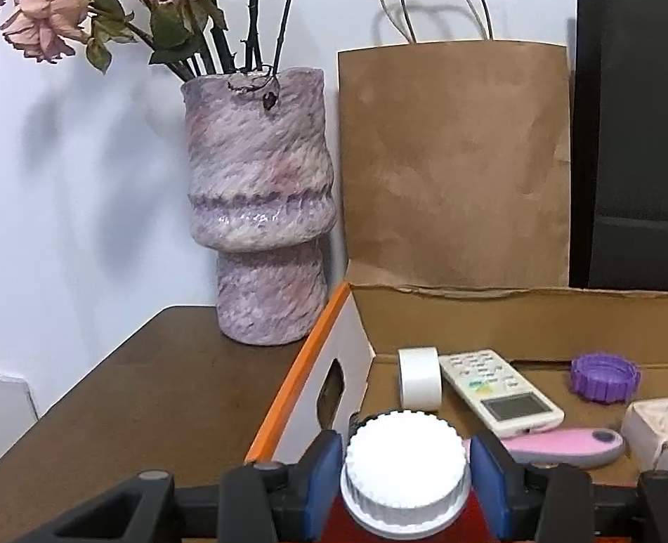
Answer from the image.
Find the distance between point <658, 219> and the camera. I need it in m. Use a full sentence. The estimated depth of point <658, 219> from the camera is 0.36 meters.
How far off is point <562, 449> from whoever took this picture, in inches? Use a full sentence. The distance from the camera to point <562, 449> is 11 inches.
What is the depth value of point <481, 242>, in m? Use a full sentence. Point <481, 242> appears at a camera distance of 0.44 meters.
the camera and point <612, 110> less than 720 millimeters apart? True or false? true
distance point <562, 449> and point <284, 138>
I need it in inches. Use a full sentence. The vector from point <562, 449> to point <284, 138> has a length of 12 inches.
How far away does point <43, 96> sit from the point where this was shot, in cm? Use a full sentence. Relative to the camera, point <43, 96> sits at a depth of 59 centimeters.
